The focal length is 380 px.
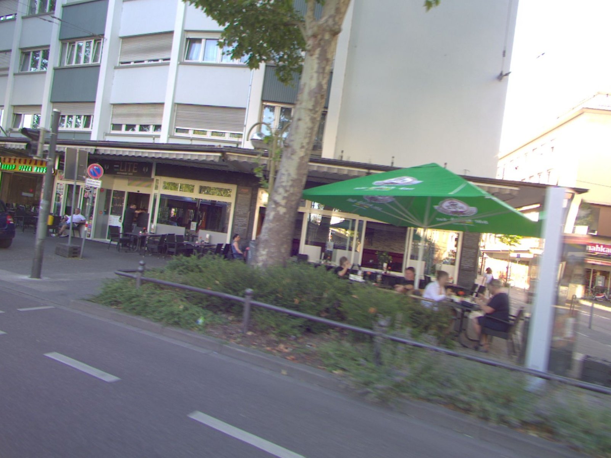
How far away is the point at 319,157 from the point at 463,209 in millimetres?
5860

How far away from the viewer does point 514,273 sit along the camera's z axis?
41181 mm

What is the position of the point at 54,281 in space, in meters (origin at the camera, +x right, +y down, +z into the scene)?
(-5.13, 1.04, 7.86)

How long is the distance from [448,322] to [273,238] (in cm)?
338

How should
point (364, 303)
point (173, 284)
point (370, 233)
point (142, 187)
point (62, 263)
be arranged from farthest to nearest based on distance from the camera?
1. point (370, 233)
2. point (142, 187)
3. point (62, 263)
4. point (173, 284)
5. point (364, 303)

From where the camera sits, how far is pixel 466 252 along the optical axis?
1327cm

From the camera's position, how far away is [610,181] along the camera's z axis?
31.7 metres

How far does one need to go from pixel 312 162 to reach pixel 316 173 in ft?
5.84

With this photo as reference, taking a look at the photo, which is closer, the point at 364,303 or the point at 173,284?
the point at 364,303

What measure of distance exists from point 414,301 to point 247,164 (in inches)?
319

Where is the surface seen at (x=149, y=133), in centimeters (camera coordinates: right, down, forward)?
(-731, -431, 1804)

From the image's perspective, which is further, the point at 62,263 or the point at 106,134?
the point at 106,134

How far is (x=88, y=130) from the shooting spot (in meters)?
16.9

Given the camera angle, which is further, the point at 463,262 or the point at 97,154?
the point at 97,154

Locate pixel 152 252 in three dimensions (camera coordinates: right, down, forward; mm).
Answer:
(-5723, 867, 14347)

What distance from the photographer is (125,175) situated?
15.8 meters

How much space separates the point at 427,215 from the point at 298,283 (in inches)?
131

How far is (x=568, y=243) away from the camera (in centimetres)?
442

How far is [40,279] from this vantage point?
7888 millimetres

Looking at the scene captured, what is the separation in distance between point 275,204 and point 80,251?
25.0 ft

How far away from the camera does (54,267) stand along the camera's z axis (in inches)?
383

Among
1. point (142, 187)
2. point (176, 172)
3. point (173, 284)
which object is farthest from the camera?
point (142, 187)

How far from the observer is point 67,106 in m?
17.5
